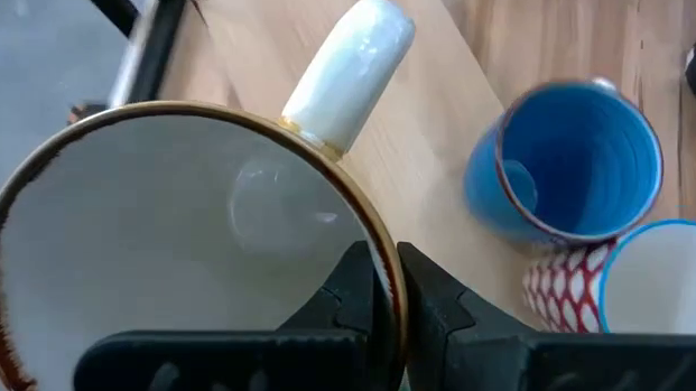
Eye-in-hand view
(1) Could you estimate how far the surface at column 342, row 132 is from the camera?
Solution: About 10.0 cm
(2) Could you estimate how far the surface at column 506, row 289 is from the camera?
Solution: About 27.1 cm
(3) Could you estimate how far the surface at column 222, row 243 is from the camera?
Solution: About 12.2 cm
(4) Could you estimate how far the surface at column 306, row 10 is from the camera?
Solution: About 31.8 cm
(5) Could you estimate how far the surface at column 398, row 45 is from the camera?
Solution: About 10.5 cm
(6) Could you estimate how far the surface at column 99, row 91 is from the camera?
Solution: About 127.1 cm
